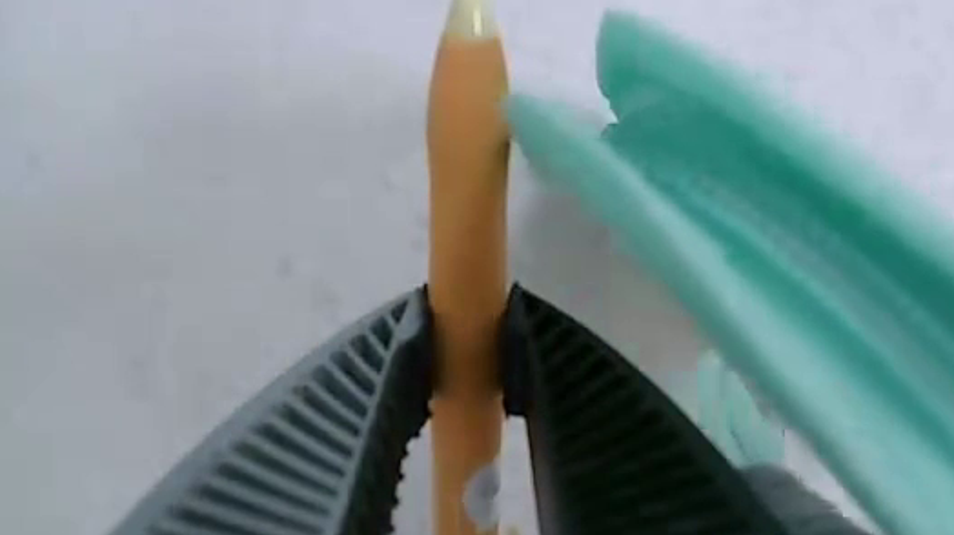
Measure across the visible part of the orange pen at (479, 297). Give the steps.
True span ≈ 1.2 cm
Endpoints: (428, 297), (507, 297)
Apparent span = 507 - 428 = 79 px
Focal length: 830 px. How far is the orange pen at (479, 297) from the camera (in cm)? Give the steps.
Depth = focal length · true span / apparent span = 830 · 1.2 / 79 = 12.6 cm
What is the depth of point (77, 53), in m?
0.26
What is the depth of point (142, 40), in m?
0.26
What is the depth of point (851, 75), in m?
0.25
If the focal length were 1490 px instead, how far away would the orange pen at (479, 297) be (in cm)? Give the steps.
Depth = focal length · true span / apparent span = 1490 · 1.2 / 79 = 22.6 cm
